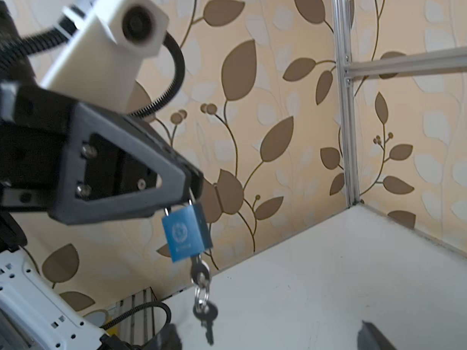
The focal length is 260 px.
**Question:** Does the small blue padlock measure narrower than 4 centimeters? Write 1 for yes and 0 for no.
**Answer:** 1

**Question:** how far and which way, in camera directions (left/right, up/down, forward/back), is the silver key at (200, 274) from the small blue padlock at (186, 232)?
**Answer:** 0.7 centimeters right, 2.1 centimeters down, 0.0 centimeters back

